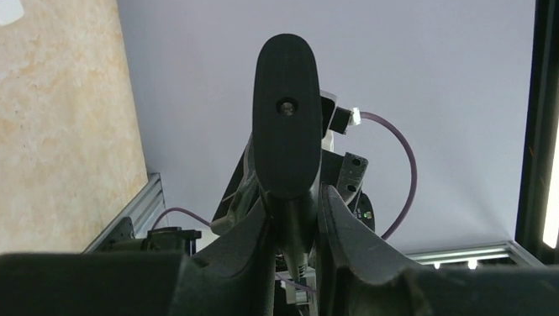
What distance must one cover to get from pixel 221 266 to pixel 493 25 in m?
0.960

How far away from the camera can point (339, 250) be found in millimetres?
84

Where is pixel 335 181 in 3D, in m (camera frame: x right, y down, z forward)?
(0.046, 0.019, 0.296)

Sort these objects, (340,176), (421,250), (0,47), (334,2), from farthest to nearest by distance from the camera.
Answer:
(421,250) > (334,2) > (0,47) > (340,176)

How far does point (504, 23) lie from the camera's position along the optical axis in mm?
810

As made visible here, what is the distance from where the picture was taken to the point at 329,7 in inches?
31.33

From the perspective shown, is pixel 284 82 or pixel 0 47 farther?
pixel 0 47

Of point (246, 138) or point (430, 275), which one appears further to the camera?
point (246, 138)

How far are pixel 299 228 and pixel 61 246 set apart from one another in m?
0.517

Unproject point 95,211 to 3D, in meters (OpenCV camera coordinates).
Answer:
(-0.297, 0.086, 0.606)

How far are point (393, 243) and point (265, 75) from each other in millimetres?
986

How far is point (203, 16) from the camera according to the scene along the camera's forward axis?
0.799 metres

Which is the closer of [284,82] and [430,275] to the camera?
[430,275]

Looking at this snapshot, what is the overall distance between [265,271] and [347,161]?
0.224m

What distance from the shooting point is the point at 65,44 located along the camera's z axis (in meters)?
0.550

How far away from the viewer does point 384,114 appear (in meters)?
0.871

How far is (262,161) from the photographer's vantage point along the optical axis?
8.1 cm

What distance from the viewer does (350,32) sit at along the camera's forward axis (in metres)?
0.813

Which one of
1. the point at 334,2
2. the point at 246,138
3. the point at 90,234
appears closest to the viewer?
the point at 90,234

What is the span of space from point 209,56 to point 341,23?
309 millimetres

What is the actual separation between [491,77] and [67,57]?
88.5 centimetres

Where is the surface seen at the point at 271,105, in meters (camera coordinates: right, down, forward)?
(-0.002, -0.012, 0.080)

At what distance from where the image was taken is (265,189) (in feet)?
0.266
